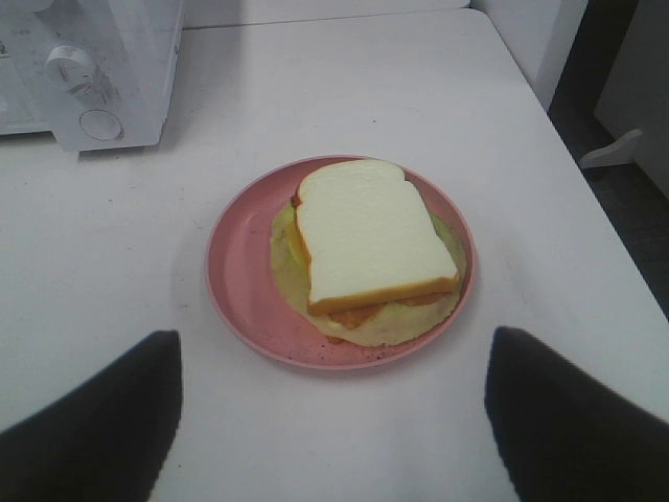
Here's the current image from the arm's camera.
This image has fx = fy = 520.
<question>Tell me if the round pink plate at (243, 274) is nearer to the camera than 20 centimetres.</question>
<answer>nope</answer>
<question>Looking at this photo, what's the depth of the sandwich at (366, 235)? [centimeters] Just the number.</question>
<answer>38.9</answer>
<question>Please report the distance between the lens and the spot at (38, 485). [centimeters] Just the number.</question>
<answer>6.3</answer>
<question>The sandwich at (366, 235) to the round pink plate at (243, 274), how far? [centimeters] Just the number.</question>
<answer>11.0</answer>
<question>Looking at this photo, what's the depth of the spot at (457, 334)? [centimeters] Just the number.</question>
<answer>39.3</answer>
